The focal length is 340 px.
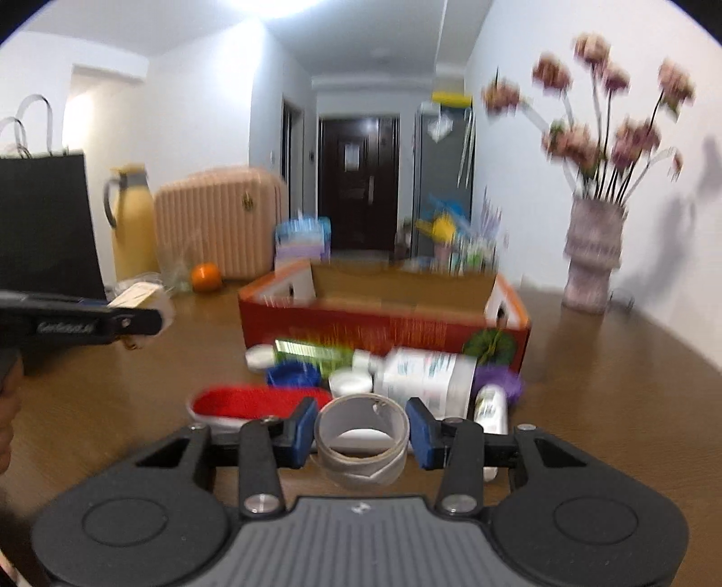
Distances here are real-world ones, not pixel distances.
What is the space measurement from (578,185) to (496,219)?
1120mm

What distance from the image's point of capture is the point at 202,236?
2.105 ft

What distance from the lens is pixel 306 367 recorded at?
0.325m

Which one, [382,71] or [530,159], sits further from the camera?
[382,71]

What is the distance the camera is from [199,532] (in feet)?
0.143

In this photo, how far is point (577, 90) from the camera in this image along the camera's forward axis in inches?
31.23

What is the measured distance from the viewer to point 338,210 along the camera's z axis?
4654 millimetres

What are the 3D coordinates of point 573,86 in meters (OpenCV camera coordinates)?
(0.771, -0.878, 0.808)

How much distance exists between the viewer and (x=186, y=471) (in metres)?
0.063

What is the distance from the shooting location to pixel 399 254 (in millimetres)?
4184

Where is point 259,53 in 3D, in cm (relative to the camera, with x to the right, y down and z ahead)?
(-95.6, -249.5, 220.5)

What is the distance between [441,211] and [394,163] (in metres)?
2.056

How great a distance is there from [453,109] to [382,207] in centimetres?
210.2

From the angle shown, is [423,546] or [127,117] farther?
[127,117]

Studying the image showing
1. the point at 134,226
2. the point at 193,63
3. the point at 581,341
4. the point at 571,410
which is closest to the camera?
the point at 571,410

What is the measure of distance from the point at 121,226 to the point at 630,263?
4.234 ft

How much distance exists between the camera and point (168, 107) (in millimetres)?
2327

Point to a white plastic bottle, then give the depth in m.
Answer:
[424,373], 0.282 m
